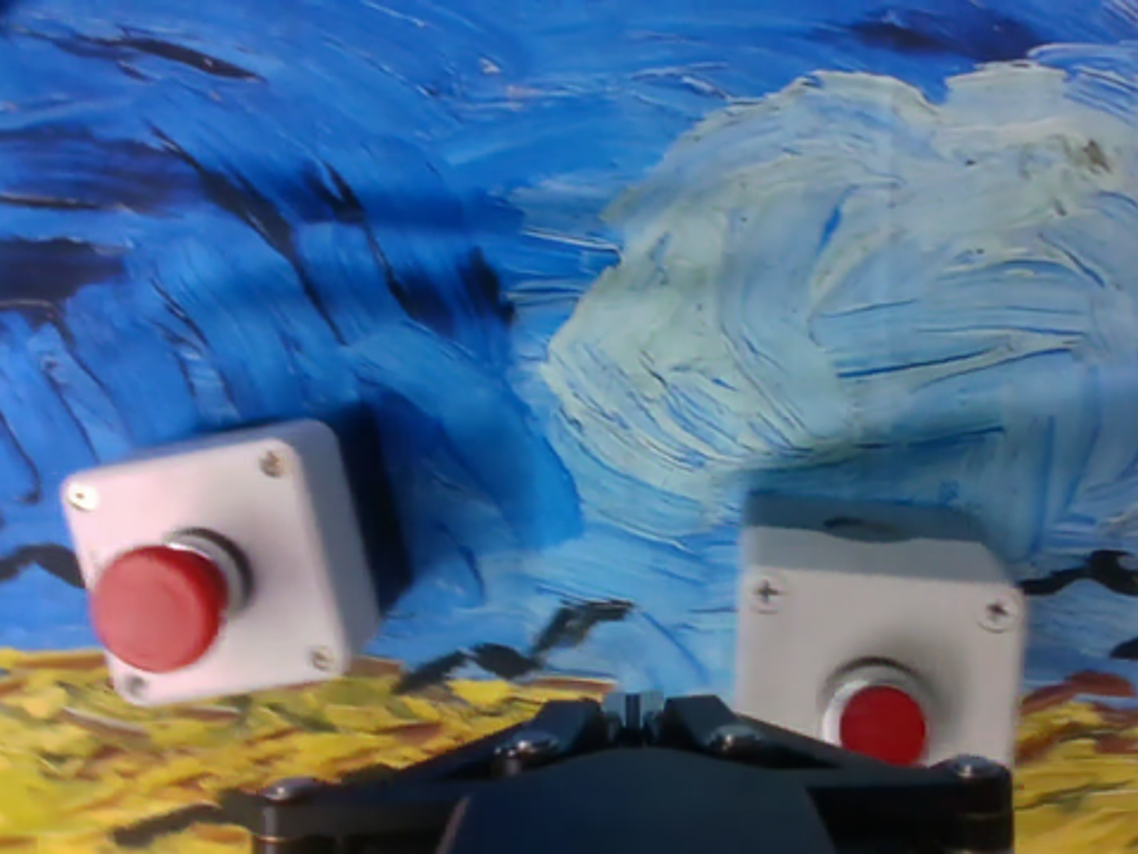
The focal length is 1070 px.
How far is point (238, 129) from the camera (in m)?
0.35
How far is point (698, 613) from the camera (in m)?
0.37
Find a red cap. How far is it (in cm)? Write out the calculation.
Pixel: (162, 589)
Edge pixels: (93, 592), (220, 624)
Span in pixels = √((220 − 93)² + (624 − 592)²) = 131 px
Actual span ≈ 3.4 cm
Depth = focal length × actual span / span in pixels = 1070 × 3.4 / 131 = 27.8 cm
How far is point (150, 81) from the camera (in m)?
0.35
